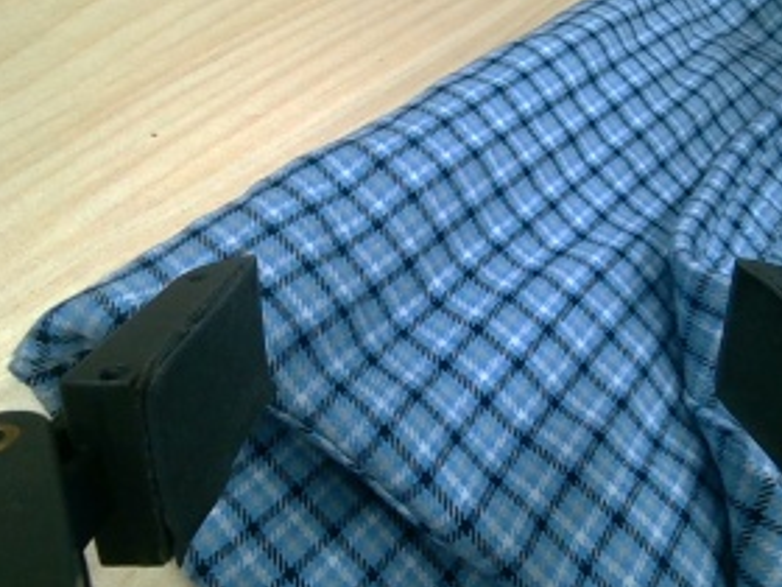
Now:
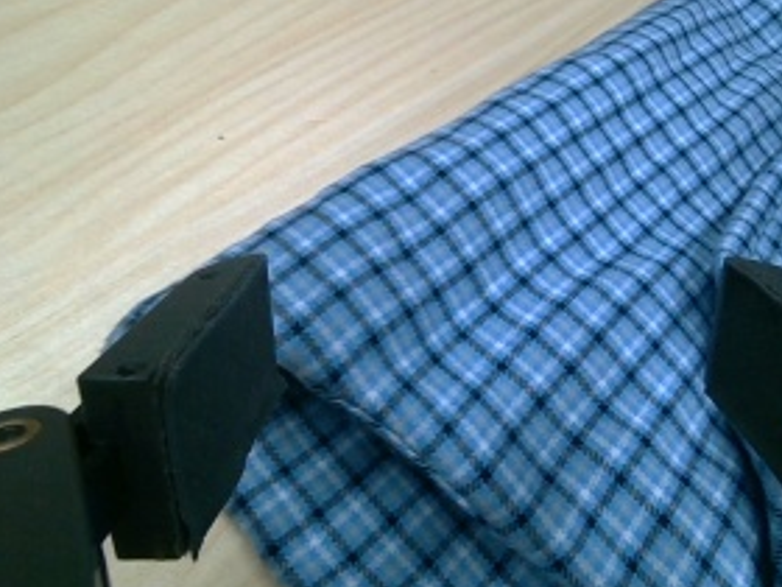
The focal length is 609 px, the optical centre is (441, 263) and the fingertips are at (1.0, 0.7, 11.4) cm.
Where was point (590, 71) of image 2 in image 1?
[540, 52]
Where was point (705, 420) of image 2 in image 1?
[663, 411]
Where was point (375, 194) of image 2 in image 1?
[309, 187]
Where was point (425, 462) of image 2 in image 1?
[361, 468]
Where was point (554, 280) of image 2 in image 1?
[502, 272]
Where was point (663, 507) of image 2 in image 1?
[617, 505]
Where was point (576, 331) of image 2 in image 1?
[525, 324]
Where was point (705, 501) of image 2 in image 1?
[662, 496]
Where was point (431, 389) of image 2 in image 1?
[367, 391]
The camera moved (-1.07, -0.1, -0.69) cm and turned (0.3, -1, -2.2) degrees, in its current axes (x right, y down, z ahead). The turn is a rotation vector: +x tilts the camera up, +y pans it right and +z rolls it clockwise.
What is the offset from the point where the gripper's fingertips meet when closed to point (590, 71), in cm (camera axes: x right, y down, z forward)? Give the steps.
In image 1: (540, 52)
Lens distortion: small
Corrected for the turn = (540, 52) rotated by (-0.3, 1, 2.2) degrees = (559, 59)
Disparity in x = 559 − 590 = -31 px
Pixels from centre = 559 − 441 = 118 px
Depth = (focal length × move right − pixels from centre × move ahead) ÷ disparity = (609 × (-1.07) − 118 × (-0.69)) ÷ (-31) = (-651.63 − (-81.42)) ÷ (-31) = -570.21 ÷ (-31) = 18.4 cm
Right of the camera = (x − centre x) × depth ÷ focal length = (590 − 441) × 18.4 ÷ 609 = 4.5 cm
Down from the camera = (y − centre y) × depth ÷ focal length = (71 − 263) × 18.4 ÷ 609 = -5.8 cm
Offset = (right, down, depth) − fingertips = (4.5, -5.8, 18.4) − (1.0, 0.7, 11.4) = (3.5, -6.5, 7.0) cm
Is that point where the fingertips would close? no
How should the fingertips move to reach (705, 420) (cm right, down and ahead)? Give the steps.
In image 1: (663, 411)
Lens distortion: small
Corrected for the turn = (663, 411) rotated by (-0.3, 1, 2.2) degrees = (669, 424)
Disparity in x = 669 − 705 = -36 px
Pixels from centre = 669 − 441 = 228 px
Depth = (focal length × move right − pixels from centre × move ahead) ÷ disparity = (609 × (-1.07) − 228 × (-0.69)) ÷ (-36) = (-651.63 − (-157.32)) ÷ (-36) = -494.31 ÷ (-36) = 13.7 cm
Right of the camera = (x − centre x) × depth ÷ focal length = (705 − 441) × 13.7 ÷ 609 = 5.9 cm
Down from the camera = (y − centre y) × depth ÷ focal length = (420 − 263) × 13.7 ÷ 609 = 3.5 cm
Offset = (right, down, depth) − fingertips = (5.9, 3.5, 13.7) − (1.0, 0.7, 11.4) = (4.9, 2.8, 2.3) cm
Is that point where the fingertips would close? no
